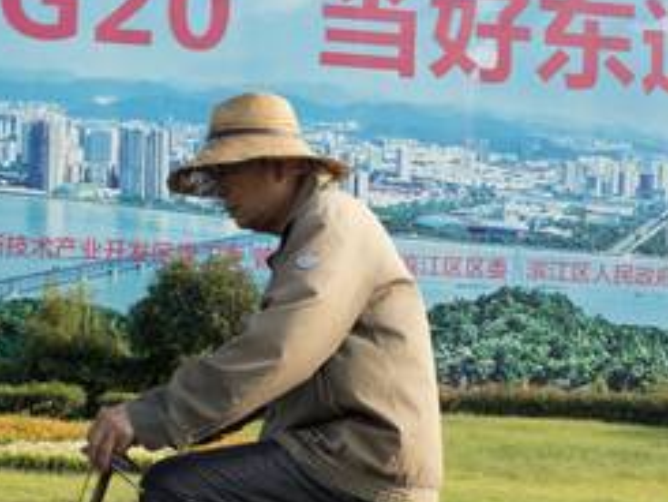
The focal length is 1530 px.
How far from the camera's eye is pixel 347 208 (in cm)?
354

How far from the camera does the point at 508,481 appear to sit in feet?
50.2

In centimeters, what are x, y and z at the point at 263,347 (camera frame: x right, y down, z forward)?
(-15, 21, 333)

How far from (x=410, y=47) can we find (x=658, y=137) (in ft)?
10.7

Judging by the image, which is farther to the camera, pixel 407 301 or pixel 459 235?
pixel 459 235

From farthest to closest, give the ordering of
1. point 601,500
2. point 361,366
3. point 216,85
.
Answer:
point 216,85, point 601,500, point 361,366

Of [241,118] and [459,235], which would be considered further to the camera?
[459,235]

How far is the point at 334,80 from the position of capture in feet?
58.1

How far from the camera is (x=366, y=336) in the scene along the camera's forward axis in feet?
11.5

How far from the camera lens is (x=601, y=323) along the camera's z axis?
713 inches

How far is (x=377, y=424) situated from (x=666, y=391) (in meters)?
15.2

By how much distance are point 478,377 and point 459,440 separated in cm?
147

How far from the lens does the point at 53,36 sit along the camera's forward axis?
1677 centimetres

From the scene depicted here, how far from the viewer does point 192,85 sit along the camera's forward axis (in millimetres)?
17229

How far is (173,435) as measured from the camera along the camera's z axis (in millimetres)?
3364

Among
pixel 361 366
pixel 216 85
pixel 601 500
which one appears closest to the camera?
pixel 361 366

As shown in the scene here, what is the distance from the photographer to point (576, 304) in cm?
1807

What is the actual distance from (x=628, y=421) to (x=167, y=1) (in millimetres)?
7075

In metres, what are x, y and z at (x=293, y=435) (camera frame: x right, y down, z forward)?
(-0.09, 0.42, 3.51)

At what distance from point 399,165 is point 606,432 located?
3.86 m

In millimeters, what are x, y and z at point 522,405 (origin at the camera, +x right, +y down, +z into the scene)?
(2131, 1749, 17462)

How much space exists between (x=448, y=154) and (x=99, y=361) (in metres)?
4.79

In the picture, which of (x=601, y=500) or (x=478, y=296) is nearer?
(x=601, y=500)
